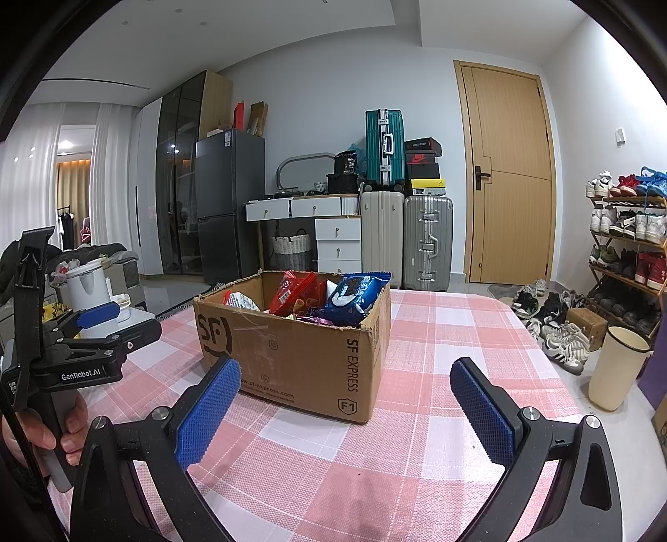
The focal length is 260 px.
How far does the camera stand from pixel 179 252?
2624mm

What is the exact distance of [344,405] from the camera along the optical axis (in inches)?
8.93

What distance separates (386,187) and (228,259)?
5.321 ft

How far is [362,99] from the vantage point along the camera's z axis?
2054mm

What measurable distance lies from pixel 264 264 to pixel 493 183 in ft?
7.914

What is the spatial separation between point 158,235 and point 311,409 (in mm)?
3454

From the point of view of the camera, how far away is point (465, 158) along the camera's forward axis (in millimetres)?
2023

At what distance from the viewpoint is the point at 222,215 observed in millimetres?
2220

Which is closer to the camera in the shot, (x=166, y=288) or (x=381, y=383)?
(x=381, y=383)

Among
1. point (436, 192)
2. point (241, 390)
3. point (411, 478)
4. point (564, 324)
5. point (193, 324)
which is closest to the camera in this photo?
point (411, 478)

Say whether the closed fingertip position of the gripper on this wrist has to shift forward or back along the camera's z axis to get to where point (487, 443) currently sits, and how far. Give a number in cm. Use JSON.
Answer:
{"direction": "back", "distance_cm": 5.9}

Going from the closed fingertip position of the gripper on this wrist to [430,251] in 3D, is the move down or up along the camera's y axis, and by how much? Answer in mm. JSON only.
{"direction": "up", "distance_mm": 322}

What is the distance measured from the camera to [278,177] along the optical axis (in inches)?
94.08

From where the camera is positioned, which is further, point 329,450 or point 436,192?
point 436,192

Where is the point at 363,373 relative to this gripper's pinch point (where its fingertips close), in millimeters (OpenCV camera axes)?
(15, 35, 81)

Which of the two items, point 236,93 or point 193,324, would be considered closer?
point 193,324

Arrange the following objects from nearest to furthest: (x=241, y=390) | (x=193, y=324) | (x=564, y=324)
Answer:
(x=241, y=390), (x=193, y=324), (x=564, y=324)

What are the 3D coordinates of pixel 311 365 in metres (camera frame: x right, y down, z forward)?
(-0.030, 0.069, 0.222)

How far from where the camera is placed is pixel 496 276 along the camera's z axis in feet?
7.503

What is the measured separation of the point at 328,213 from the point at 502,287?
176.7cm

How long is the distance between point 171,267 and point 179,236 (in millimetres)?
458

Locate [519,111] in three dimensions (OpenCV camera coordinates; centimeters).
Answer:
(178.6, -182.6, 169.1)

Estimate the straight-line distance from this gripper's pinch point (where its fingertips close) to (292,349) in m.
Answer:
0.107

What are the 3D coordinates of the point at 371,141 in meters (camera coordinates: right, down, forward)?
(0.212, -1.188, 1.823)

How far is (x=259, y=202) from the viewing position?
2131mm

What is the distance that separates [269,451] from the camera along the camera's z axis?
0.194 metres

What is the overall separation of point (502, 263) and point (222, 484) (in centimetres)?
270.9
